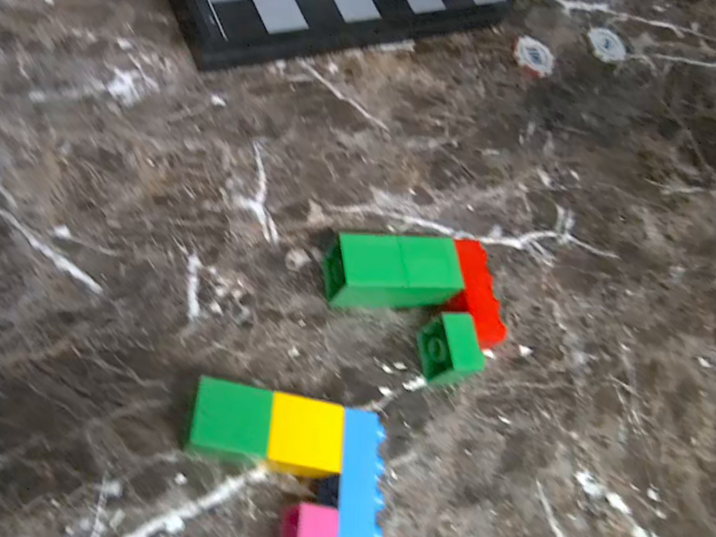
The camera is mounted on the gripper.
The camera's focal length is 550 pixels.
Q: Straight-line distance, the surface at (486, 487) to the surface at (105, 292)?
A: 25 centimeters
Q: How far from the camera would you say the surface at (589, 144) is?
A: 51 centimeters
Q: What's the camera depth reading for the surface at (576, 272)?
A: 44 centimeters
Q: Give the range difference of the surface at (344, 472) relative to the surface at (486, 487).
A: -7 centimeters
